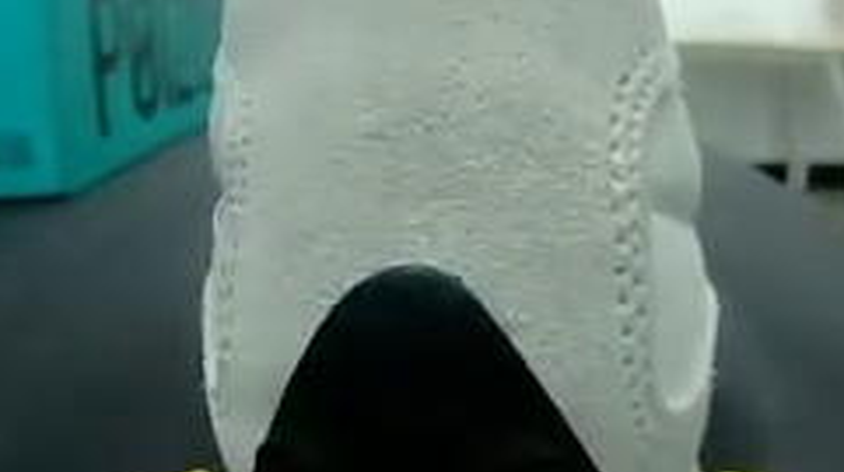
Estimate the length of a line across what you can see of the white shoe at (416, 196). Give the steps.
Actual size ≈ 6.9 cm
Opposite edges: (223, 194), (699, 200)
Size in pixels = √((699 - 223)² + (200 - 194)²) = 476 px
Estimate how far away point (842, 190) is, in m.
3.22
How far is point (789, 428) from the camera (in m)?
0.17
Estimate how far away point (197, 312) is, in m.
0.24
